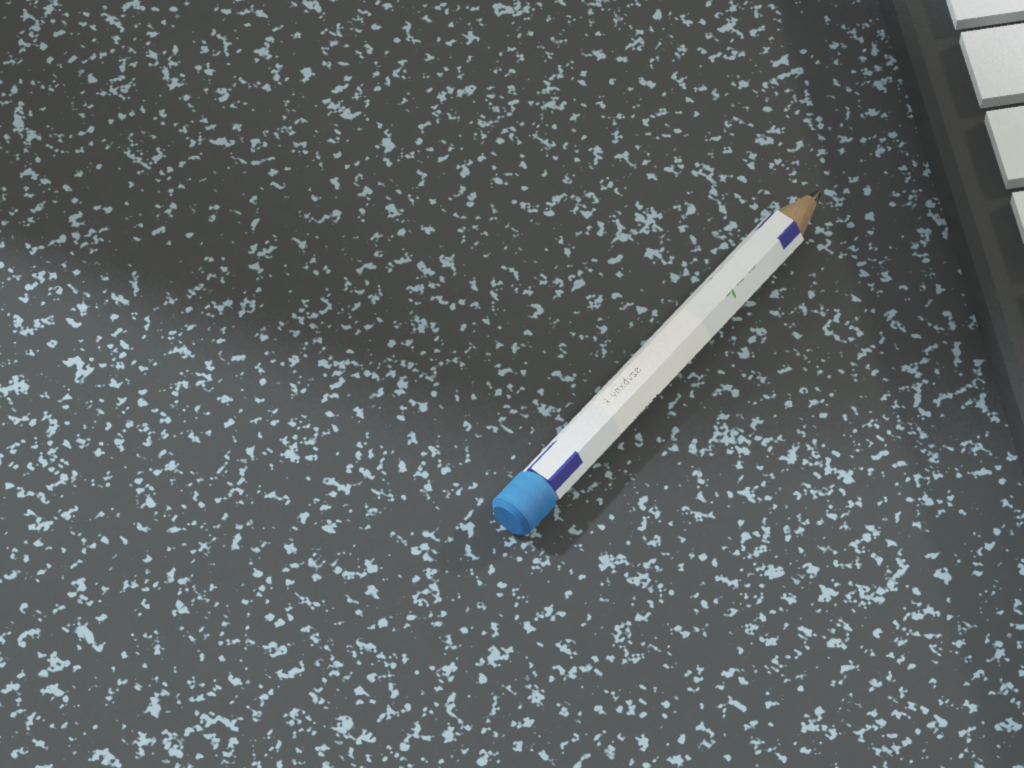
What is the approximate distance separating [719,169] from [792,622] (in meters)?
0.099

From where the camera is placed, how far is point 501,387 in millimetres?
695

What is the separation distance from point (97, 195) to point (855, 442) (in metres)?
0.151

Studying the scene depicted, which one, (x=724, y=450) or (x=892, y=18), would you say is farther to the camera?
(x=892, y=18)

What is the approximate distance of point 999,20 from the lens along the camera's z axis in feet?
2.374

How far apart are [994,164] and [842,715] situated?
0.373 feet

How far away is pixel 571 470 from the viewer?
67.8 cm

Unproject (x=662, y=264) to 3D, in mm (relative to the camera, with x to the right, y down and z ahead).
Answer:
(28, -22, 710)

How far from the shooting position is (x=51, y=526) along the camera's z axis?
0.679 meters

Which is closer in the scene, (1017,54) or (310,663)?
(310,663)

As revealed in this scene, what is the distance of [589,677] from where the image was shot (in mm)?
663

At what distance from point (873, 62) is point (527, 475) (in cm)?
12.0

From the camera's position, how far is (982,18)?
722mm

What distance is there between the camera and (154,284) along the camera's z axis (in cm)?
70.7

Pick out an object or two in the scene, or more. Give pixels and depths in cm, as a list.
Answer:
- pencil (652, 368): 68.8 cm

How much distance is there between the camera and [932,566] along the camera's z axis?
0.675 meters

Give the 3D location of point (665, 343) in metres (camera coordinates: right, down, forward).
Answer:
(0.028, -0.007, 0.691)
